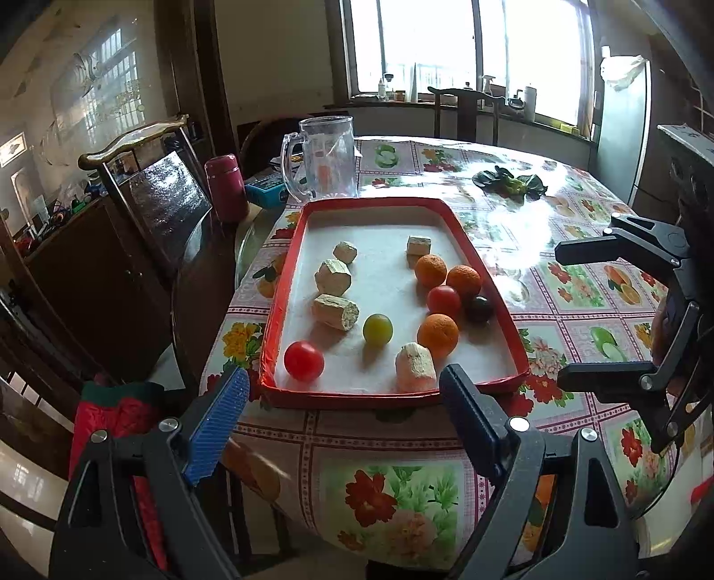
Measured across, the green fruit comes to one inch.
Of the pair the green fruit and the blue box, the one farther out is the blue box.
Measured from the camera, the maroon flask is eighteen inches away.
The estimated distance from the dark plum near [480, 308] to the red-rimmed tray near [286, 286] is seven inches.
